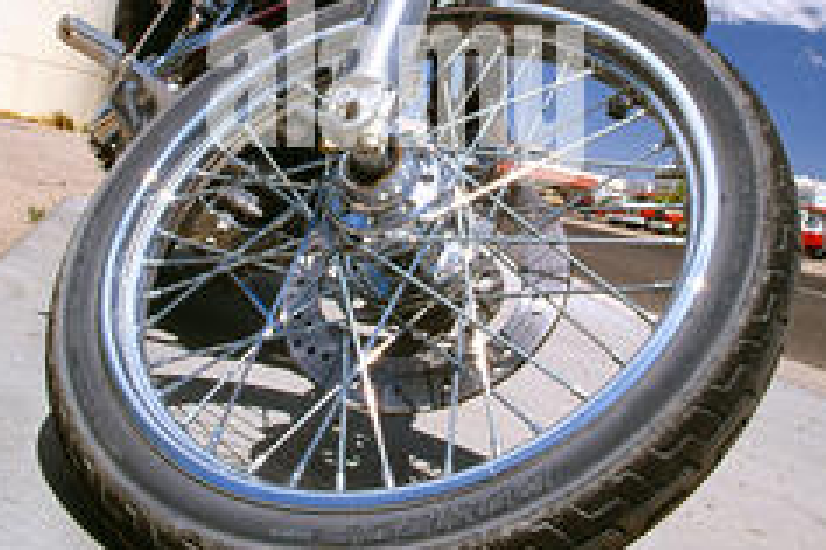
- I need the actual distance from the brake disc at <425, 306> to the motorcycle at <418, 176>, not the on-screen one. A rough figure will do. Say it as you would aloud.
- Six inches.
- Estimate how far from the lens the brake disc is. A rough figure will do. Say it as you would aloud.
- Forty-two inches.
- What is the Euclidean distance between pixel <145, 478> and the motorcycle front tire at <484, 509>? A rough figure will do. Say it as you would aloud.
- Eleven inches.
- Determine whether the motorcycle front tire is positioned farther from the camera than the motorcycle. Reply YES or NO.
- NO.
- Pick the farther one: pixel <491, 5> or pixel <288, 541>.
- Pixel <491, 5>.
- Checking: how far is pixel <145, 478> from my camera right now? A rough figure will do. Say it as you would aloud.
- Thirty inches.
